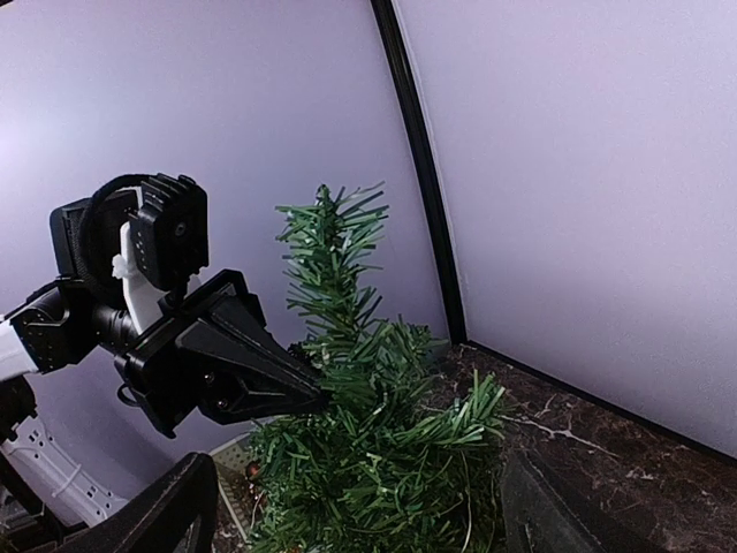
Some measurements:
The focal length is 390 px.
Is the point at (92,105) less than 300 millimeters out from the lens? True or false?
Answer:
False
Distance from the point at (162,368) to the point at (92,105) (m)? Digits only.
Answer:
0.521
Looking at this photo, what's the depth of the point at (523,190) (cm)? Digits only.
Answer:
61.8
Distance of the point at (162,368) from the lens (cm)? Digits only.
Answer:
18.4
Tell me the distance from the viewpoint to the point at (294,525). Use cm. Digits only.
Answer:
16.3
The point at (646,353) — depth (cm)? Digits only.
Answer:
50.1
